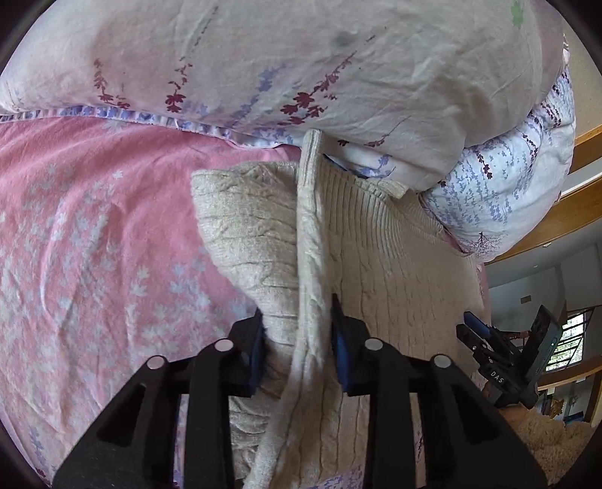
* **the point at (152, 262) depth estimate:** 99 mm.
* **the point at (339, 204) depth estimate:** 155 mm.
* **the point at (162, 287) depth estimate:** 99 mm.
* **the point at (164, 312) depth estimate:** 96 mm.
